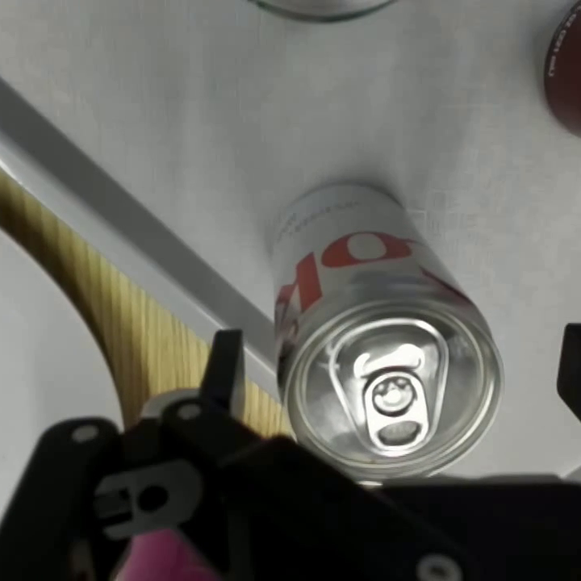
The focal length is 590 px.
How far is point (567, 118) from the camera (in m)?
0.210
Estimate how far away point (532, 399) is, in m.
0.276
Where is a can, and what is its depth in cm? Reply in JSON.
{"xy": [388, 369], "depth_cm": 14.4}
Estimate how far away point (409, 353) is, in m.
0.144
